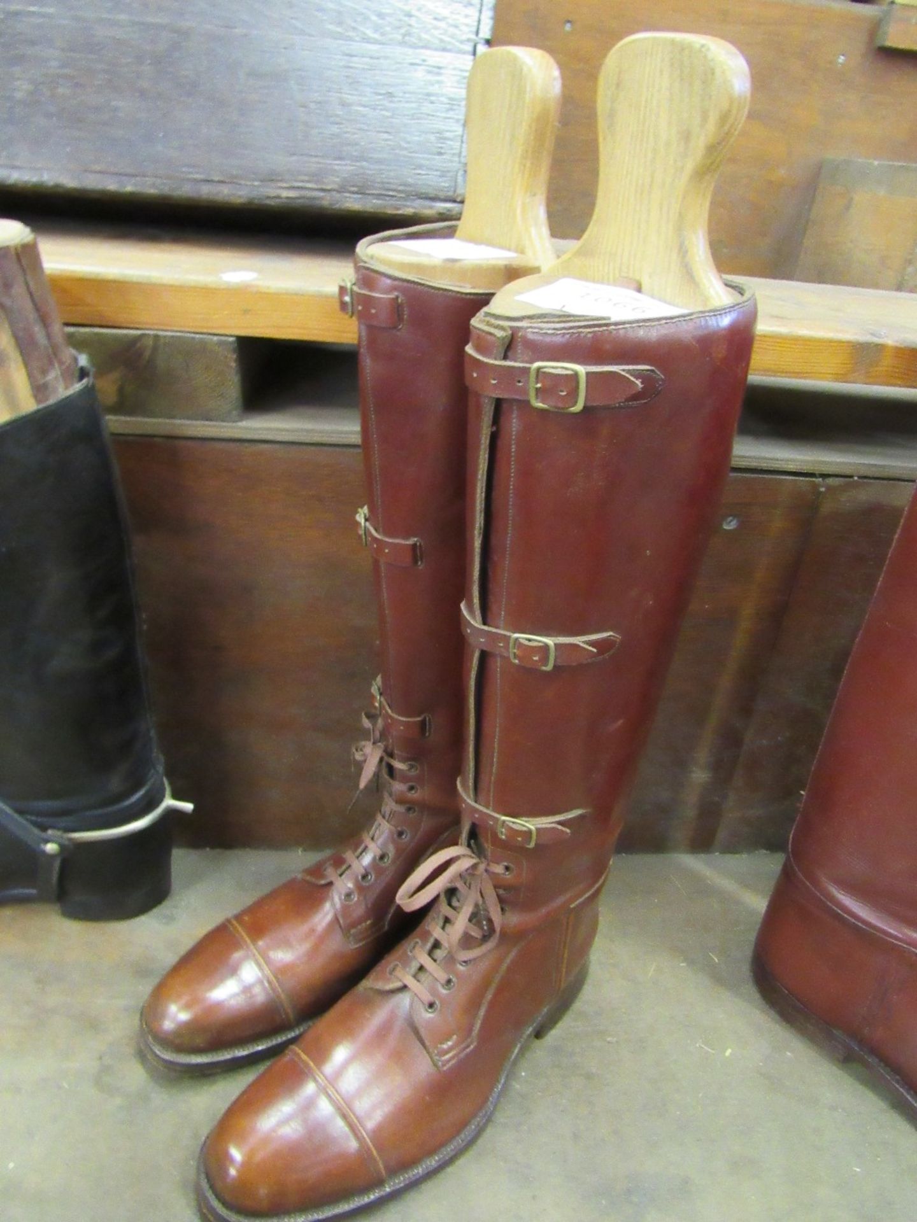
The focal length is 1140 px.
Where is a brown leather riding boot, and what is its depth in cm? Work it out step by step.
Position in the image: (530, 751)
Endpoints: (332, 1214), (669, 319)
Size in pixels = √((669 - 332)² + (1214 - 319)²) = 956 px
Real size ≈ 48.6 cm
Depth = focal length · real size / size in pixels = 1140 · 48.6 / 956 = 58.0 cm
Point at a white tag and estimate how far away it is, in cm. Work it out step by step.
Position in the image: (598, 301)
Endpoints: (519, 293), (688, 310)
Size in pixels = √((688 - 519)² + (310 - 293)²) = 170 px
Real size ≈ 7.7 cm
Depth = focal length · real size / size in pixels = 1140 · 7.7 / 170 = 51.6 cm
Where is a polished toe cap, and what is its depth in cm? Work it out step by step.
Position in the image: (212, 1000)
Endpoints: (143, 1033), (263, 974)
Size in pixels = √((263 - 143)² + (1033 - 974)²) = 134 px
Real size ≈ 7.7 cm
Depth = focal length · real size / size in pixels = 1140 · 7.7 / 134 = 65.5 cm
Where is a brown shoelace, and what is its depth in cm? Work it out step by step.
Position in the image: (381, 820)
Endpoints: (353, 896), (381, 718)
Size in pixels = √((381 - 353)² + (896 - 718)²) = 180 px
Real size ≈ 11.3 cm
Depth = focal length · real size / size in pixels = 1140 · 11.3 / 180 = 71.6 cm
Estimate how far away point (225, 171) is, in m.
0.765
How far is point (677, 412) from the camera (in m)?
0.512
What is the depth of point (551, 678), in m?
0.563
